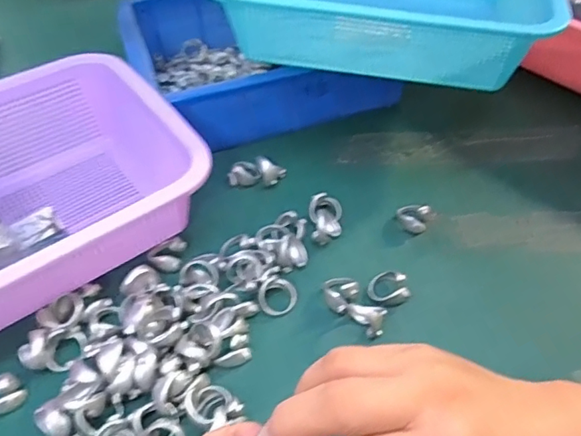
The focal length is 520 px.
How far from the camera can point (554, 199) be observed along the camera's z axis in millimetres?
413

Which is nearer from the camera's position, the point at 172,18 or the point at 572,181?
the point at 572,181

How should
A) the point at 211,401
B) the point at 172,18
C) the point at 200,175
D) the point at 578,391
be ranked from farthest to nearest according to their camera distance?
the point at 172,18, the point at 200,175, the point at 211,401, the point at 578,391

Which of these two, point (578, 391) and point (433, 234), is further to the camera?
point (433, 234)

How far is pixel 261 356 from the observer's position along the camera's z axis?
1.123 ft

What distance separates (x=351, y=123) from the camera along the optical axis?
498mm

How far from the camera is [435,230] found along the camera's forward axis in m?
0.394

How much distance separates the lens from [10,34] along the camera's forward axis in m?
0.609

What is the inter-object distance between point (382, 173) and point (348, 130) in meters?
0.073

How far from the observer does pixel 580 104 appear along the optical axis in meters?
0.481

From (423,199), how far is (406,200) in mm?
14

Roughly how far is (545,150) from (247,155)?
0.854 feet

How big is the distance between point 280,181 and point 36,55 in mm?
338

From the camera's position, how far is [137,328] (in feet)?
1.074

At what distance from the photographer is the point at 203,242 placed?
40.4cm

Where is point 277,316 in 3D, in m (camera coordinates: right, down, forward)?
(-0.009, 0.066, 0.353)

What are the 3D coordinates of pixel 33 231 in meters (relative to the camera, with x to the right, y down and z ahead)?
(-0.196, 0.010, 0.411)

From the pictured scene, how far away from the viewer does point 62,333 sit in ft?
1.135

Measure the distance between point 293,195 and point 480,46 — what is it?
181 mm

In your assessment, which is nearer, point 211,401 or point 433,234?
point 211,401

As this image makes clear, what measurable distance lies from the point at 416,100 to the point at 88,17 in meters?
0.402

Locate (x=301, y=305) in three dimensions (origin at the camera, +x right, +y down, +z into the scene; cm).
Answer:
(0.8, 6.0, 35.8)

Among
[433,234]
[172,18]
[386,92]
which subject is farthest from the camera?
[172,18]
